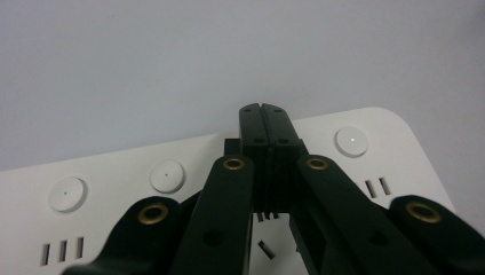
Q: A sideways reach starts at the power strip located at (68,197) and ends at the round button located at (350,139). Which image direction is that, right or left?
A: right
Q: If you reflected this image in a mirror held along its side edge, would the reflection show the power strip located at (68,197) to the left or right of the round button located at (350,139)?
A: right
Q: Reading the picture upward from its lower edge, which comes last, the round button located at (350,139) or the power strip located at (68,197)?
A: the round button
